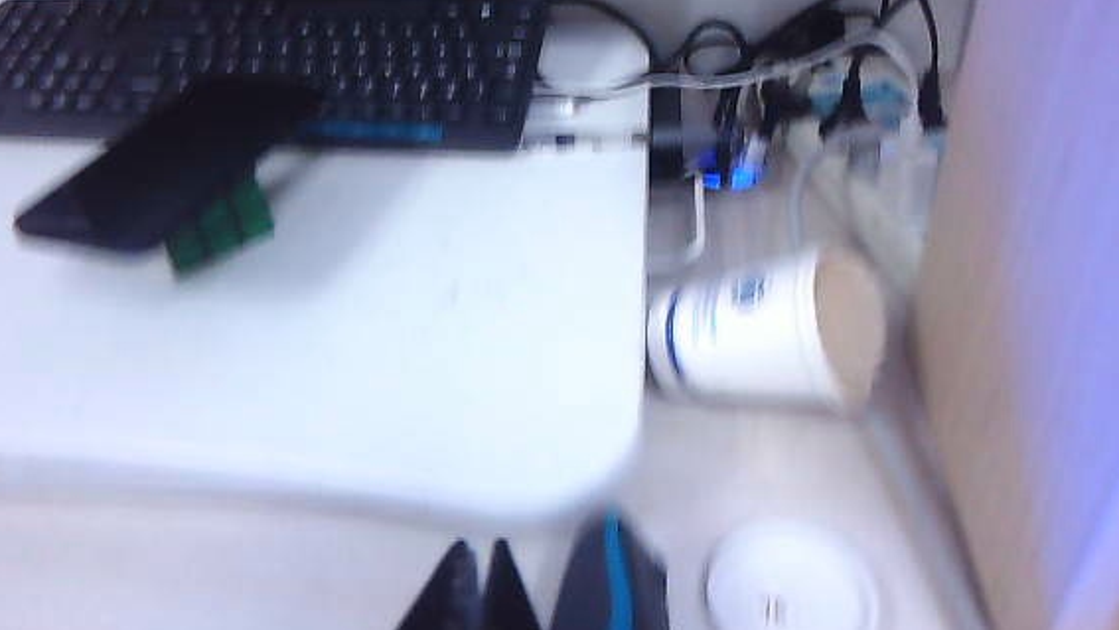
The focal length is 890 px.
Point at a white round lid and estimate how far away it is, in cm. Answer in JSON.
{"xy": [790, 587], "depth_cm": 37.6}
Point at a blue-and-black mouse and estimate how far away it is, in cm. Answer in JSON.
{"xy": [608, 603], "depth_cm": 31.9}
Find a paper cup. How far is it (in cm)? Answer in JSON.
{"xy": [766, 328], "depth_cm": 40.4}
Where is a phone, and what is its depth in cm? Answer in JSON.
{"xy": [166, 166], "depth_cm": 45.5}
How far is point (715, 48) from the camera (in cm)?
70.9
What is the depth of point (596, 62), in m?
0.653
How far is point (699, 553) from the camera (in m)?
0.394
